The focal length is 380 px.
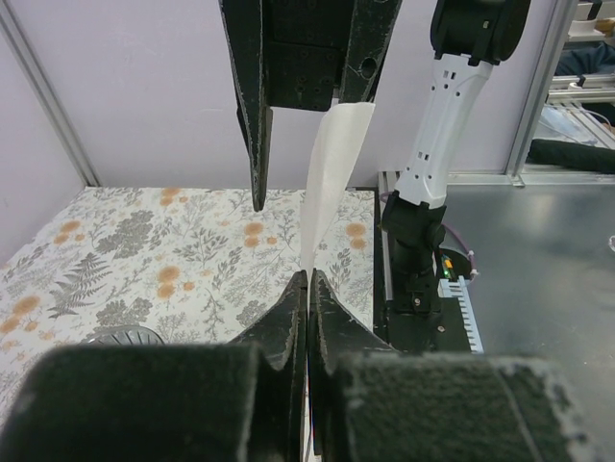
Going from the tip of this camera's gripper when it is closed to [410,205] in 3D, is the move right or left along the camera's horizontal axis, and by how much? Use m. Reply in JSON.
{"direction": "right", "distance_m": 0.140}

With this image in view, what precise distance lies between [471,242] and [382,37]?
0.579 metres

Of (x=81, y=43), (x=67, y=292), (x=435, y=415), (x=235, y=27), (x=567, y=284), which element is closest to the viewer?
(x=435, y=415)

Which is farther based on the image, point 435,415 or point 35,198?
point 35,198

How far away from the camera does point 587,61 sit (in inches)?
55.20

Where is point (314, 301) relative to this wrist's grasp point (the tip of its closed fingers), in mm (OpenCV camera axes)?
(2, 1, -39)

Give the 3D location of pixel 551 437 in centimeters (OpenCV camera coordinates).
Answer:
(1.9, 1.7, 3.0)

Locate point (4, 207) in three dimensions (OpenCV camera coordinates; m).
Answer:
(-0.610, -0.049, 0.736)

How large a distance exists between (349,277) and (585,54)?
4.757 ft

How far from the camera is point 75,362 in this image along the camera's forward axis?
34 mm

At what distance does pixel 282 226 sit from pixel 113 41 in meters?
0.500

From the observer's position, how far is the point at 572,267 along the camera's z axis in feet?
2.035

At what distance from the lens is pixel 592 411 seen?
44.6 cm

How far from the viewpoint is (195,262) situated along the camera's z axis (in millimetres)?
692

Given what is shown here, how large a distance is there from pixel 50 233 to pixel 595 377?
0.982 metres

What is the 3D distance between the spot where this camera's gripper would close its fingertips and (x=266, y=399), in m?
0.103

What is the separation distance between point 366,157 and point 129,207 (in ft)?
1.797

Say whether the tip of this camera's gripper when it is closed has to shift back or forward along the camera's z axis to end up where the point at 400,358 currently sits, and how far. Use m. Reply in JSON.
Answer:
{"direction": "back", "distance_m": 0.115}

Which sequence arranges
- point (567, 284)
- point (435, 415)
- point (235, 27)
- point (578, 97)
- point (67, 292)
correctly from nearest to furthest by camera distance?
point (435, 415)
point (235, 27)
point (567, 284)
point (67, 292)
point (578, 97)

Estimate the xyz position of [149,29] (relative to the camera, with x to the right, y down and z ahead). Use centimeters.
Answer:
(-31.8, -39.3, 72.4)

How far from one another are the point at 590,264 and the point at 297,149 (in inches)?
23.70

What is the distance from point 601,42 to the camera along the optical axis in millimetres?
1454

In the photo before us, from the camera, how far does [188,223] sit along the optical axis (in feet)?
2.565

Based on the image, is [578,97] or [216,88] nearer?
[216,88]

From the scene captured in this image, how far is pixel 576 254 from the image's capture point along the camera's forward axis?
64.1cm

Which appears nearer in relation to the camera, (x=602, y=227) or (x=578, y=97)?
(x=602, y=227)

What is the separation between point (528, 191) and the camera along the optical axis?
0.790 meters
